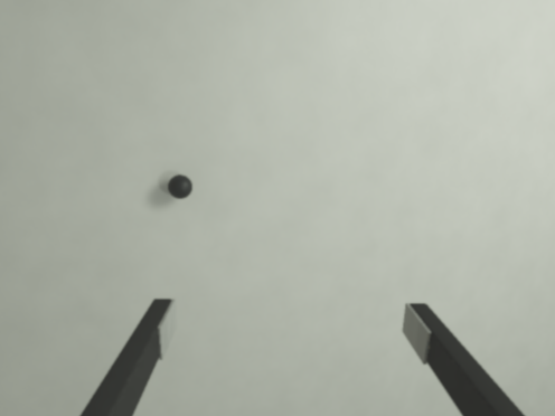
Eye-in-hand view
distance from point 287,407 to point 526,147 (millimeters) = 573
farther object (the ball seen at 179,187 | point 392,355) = point 392,355
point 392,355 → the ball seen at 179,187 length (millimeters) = 452
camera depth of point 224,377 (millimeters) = 496
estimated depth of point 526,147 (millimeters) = 627
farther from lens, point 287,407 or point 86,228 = point 287,407
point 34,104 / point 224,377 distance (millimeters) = 399
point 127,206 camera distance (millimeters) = 403
